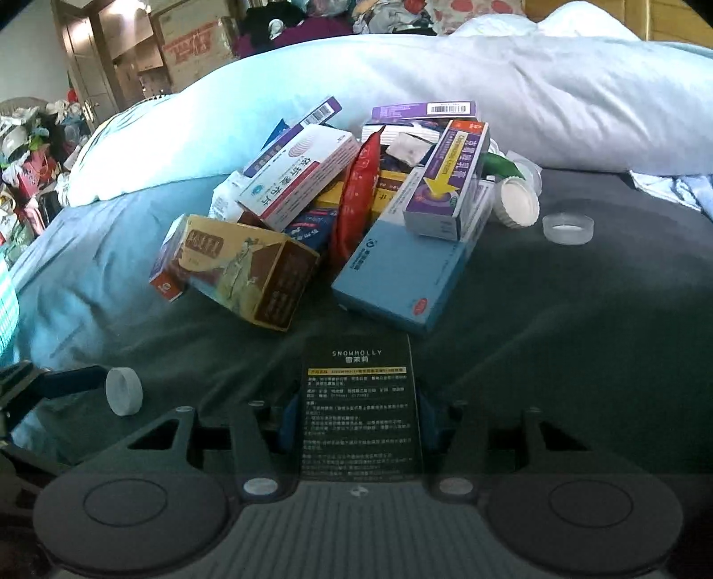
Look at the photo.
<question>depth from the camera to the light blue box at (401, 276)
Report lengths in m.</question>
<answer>0.167 meters.</answer>
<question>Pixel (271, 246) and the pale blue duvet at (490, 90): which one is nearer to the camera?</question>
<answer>Pixel (271, 246).</answer>
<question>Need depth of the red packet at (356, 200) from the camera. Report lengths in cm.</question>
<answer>20.6 centimeters.</answer>
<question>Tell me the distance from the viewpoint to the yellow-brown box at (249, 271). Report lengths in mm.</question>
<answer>176 millimeters.</answer>
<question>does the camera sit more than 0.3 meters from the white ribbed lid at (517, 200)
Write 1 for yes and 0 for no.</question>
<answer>0</answer>
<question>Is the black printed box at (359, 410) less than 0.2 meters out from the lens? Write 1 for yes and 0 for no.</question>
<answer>1</answer>
